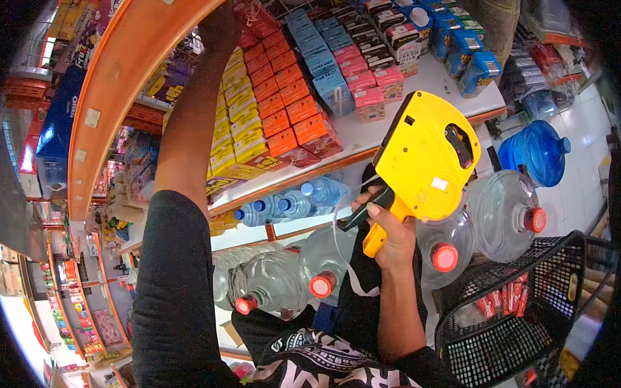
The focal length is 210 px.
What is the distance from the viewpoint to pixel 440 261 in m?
0.35

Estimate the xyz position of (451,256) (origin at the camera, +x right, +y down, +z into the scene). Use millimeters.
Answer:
(283, 123, 336)

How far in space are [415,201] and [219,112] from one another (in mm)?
398

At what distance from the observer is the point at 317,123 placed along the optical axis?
31.6 centimetres

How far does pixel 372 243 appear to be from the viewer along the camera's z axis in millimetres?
275

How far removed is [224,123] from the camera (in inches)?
15.02

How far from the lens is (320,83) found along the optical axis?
31.5 centimetres

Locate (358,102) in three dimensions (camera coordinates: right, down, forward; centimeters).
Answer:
(8.3, -15.6, 32.6)

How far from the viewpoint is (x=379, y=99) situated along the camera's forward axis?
312 millimetres

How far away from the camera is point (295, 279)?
2.279ft

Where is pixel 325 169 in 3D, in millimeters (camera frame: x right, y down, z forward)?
(32, -54, 459)

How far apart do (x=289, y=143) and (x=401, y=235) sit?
22.1 cm

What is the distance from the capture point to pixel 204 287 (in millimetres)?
191

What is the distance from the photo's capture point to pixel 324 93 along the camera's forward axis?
12.41 inches

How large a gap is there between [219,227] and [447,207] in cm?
88.3
